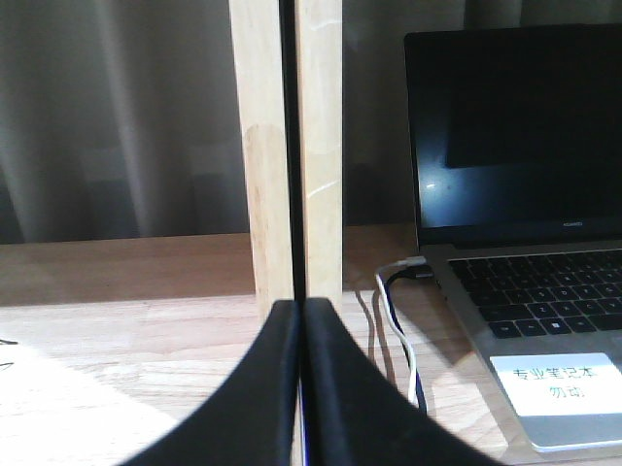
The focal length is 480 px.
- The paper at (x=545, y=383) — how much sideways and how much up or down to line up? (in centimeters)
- right by 16 centimeters, then down by 14 centimeters
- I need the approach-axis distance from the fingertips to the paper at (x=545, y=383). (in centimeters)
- 14 centimeters
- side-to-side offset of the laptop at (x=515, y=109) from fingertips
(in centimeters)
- right by 20 centimeters
